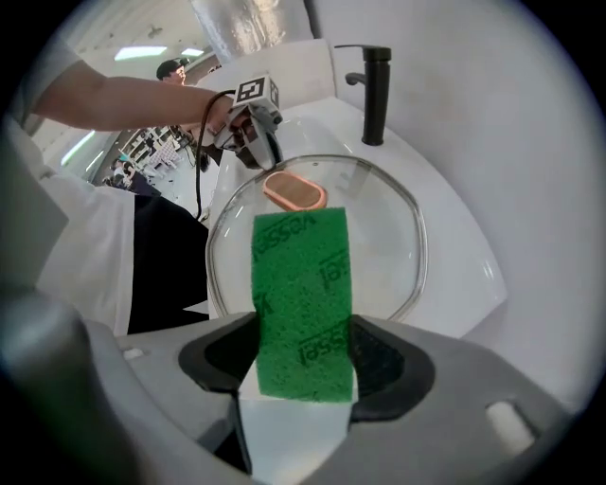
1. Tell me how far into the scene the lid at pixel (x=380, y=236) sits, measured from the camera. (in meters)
0.174 metres
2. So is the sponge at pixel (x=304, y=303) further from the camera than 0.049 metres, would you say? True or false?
true
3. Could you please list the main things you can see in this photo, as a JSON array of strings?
["green sponge", "gripper jaws", "black faucet", "white sink", "glass lid with a metal rim", "pink oval object", "second hand-held gripper", "person's arm", "ceiling lights"]
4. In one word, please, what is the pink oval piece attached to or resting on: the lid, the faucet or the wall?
Lid
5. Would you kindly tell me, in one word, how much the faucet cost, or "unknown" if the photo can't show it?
Unknown
